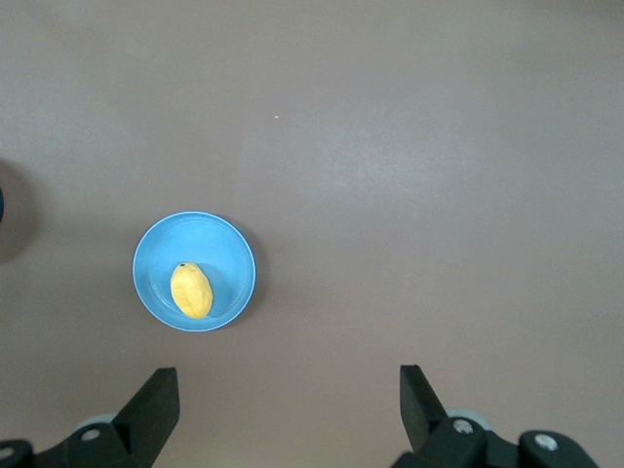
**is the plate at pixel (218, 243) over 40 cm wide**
no

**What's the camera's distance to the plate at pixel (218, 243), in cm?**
61.9 cm

